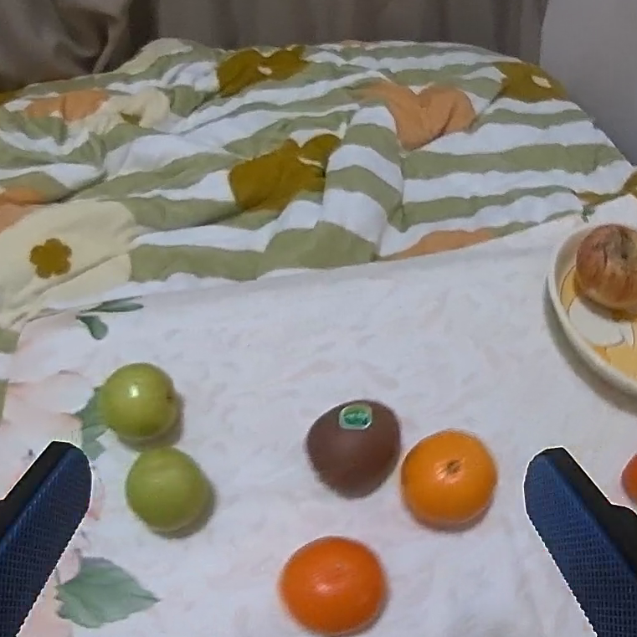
Is the kiwi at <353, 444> wider than a width of 9 cm? Answer: No.
how far and which way, in camera directions (left/right, up/down, forward/back), is the kiwi at <353, 444> from the large orange at <446, 470>? Give it in centimeters. Roughly is fine. Answer: Left 5 cm, up 1 cm and forward 2 cm.
